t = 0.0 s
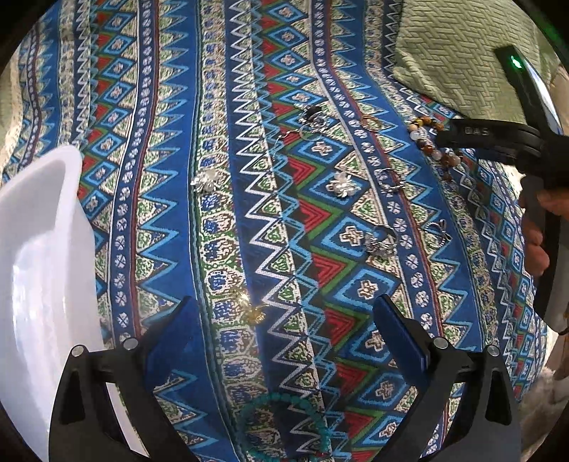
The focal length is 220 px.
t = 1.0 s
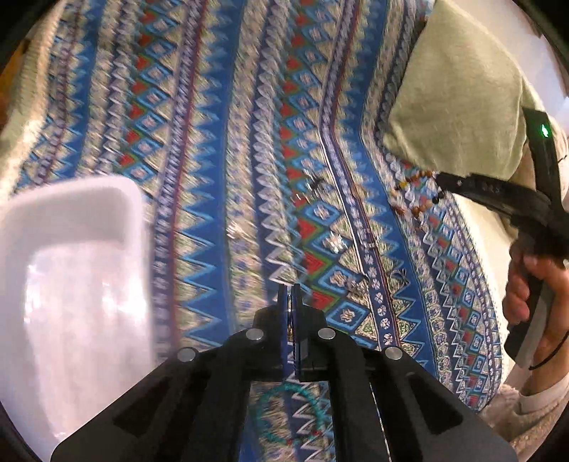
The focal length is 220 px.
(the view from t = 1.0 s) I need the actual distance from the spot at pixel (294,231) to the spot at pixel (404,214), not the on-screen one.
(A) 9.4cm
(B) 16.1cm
B
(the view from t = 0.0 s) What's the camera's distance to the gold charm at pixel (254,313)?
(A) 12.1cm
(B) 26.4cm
A
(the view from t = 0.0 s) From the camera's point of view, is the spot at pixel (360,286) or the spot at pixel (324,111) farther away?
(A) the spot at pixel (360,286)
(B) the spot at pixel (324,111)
B
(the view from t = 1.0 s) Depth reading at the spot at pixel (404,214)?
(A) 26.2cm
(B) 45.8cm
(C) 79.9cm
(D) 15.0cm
A
